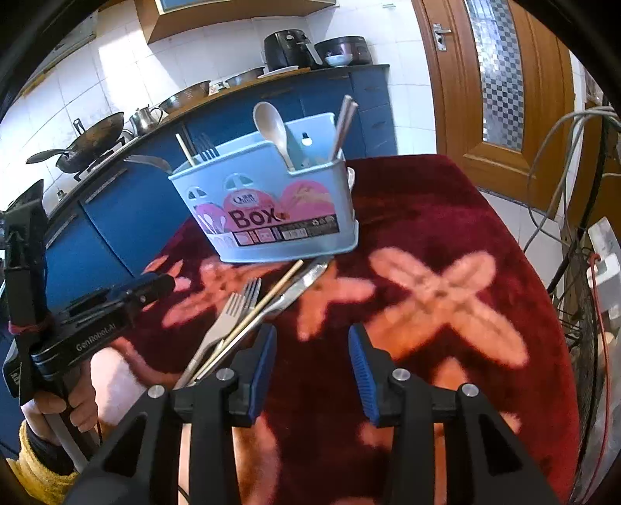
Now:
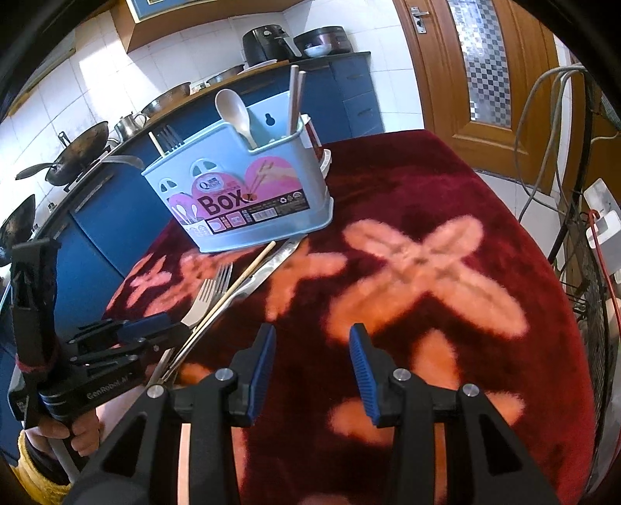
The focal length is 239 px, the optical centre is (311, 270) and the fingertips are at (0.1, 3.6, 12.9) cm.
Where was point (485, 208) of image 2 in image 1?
[498, 244]
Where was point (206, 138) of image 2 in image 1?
[245, 153]
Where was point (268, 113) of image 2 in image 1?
[305, 133]
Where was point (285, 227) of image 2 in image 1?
[313, 247]
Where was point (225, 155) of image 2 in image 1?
[263, 173]
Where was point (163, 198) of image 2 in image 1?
[190, 205]
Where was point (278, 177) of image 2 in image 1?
[314, 201]
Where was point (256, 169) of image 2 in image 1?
[293, 190]
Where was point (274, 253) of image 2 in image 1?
[302, 273]
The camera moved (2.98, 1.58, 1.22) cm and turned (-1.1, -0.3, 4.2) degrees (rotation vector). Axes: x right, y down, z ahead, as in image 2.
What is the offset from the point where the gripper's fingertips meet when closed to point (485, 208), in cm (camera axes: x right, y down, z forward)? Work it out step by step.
Same point in image 1: (498, 244)
Lens distortion: too large to triangulate
Estimated depth ≈ 19.7 cm
Right of the camera ≈ 18.4 cm
Down from the camera ≈ -6.6 cm
Offset = (right, down, depth) - fingertips = (18.4, -6.6, 19.7) - (0.1, 3.6, 12.9) = (18.3, -10.2, 6.8) cm
Between the fingers? no
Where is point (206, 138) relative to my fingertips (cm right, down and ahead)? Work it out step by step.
Same point in image 1: (245, 153)
Lens distortion: too large to triangulate
Estimated depth ≈ 17.7 cm
Right of the camera ≈ -9.5 cm
Down from the camera ≈ -12.0 cm
Offset = (right, down, depth) - fingertips = (-9.5, -12.0, 17.7) - (0.1, 3.6, 12.9) = (-9.6, -15.6, 4.8) cm
Between the fingers? no
